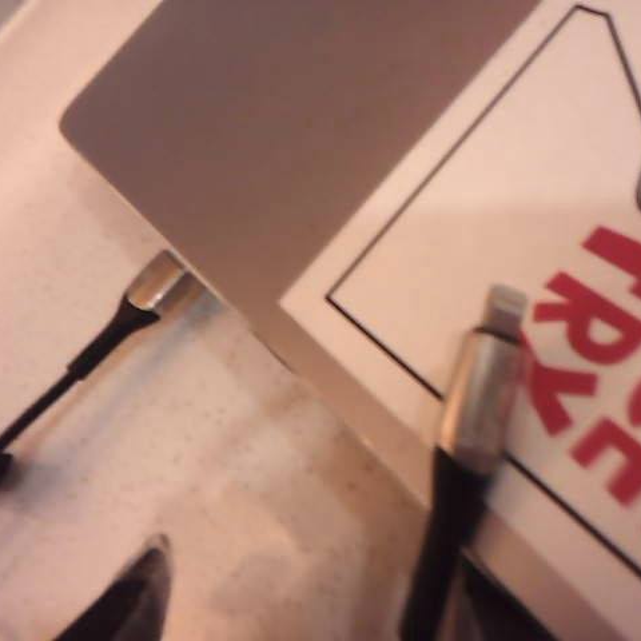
[INFO] left or right the red-lettered sticker located at (596,335): Right
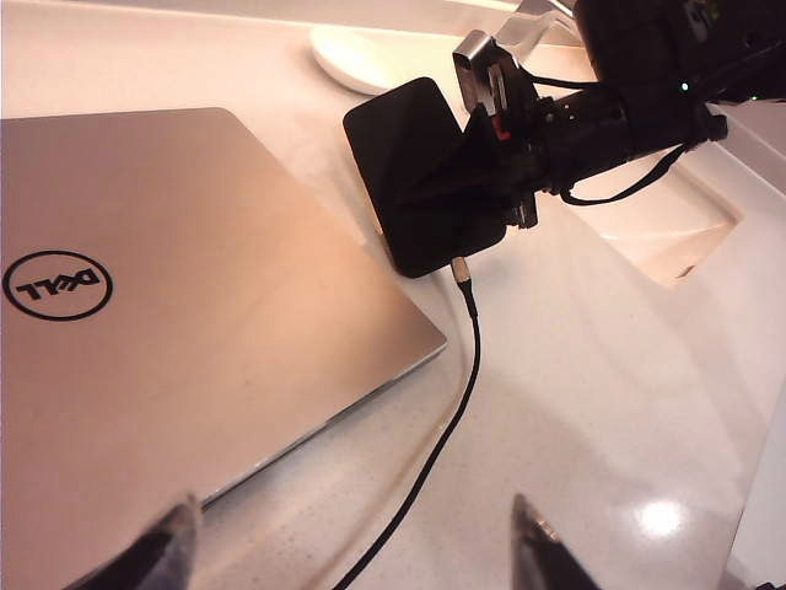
[INFO] left or right the closed silver laptop located at (161,309): Left
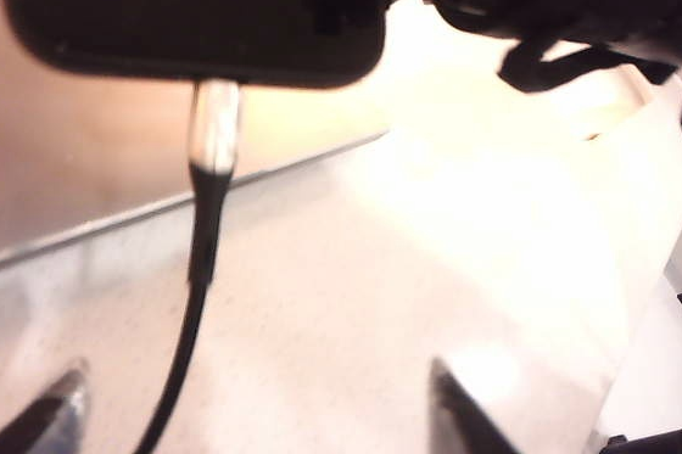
[INFO] left or right the black phone located at (194,4): Left
